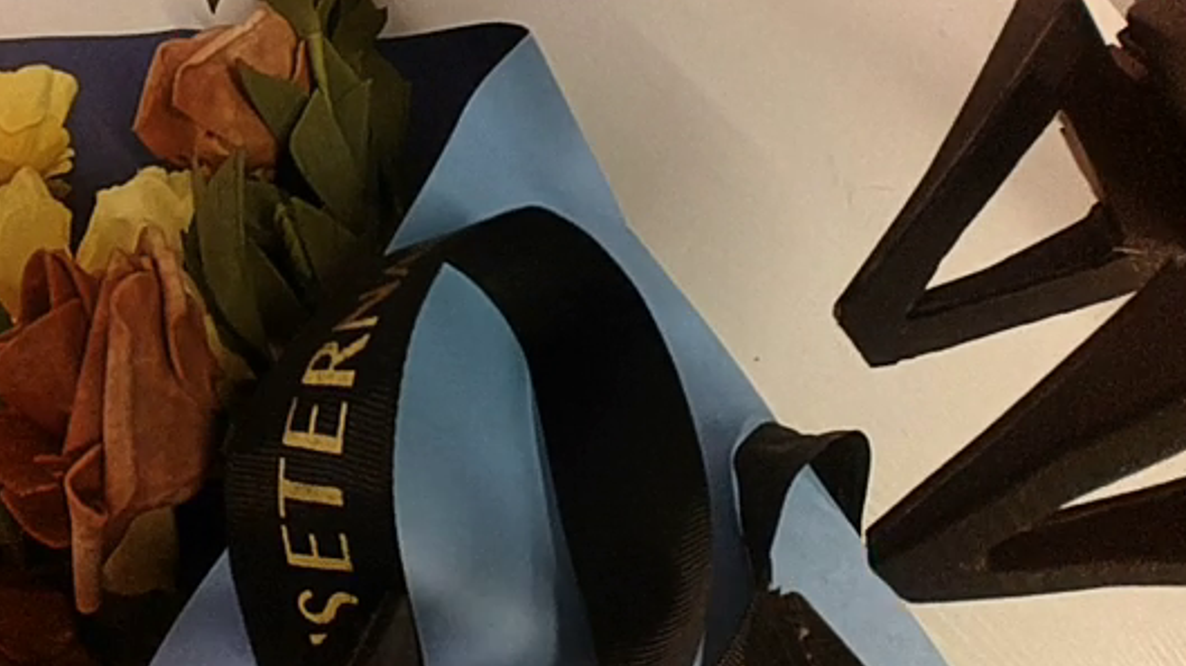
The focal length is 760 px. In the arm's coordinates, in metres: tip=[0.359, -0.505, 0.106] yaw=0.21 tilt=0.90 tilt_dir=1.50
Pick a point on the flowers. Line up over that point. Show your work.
Flowers: at (106, 366)
Where the gripper would land: (463, 586)
Gap right in the image ~ -0.066 m
Gap up in the image ~ 0.029 m
Image right, in the arm's axes = (cos(yaw), sin(yaw)) = (cos(0.21), sin(0.21)) = (0.978, 0.208)
Image up, in the arm's axes = (-sin(yaw), cos(yaw)) = (-0.208, 0.978)
Move = gap right * image right + gap up * image up = -0.066 * (0.978, 0.208) + 0.029 * (-0.208, 0.978) = (-0.071, 0.015) m
Target = tip + move = (0.359, -0.505) + (-0.071, 0.015) = (0.288, -0.490) m
Length of the move = sqrt((-0.071)**2 + 0.015**2) = 0.073 m
Lined up before the move (within 0.02 m)? 0.073 >= 0.02, so no
